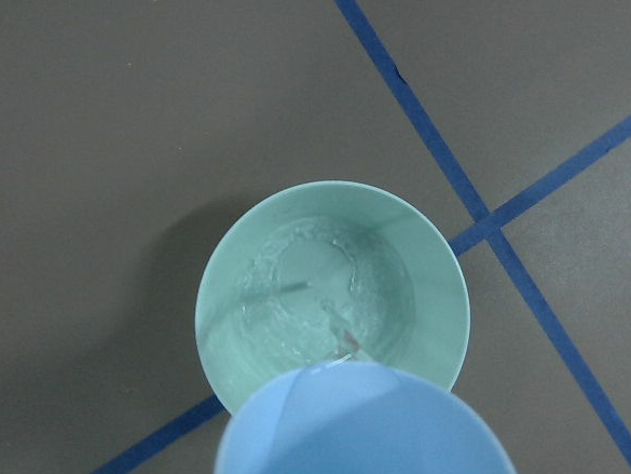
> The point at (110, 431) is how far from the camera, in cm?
The point at (110, 431) sits about 24.8 centimeters away.
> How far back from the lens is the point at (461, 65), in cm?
Roughly 27.7 centimeters from the viewpoint.
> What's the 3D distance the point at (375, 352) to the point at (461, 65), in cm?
About 16.4 centimeters.
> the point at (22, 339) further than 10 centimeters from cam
yep
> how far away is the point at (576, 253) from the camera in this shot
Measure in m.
0.279 meters or so.
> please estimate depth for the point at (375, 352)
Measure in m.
Roughly 0.259 meters from the viewpoint.
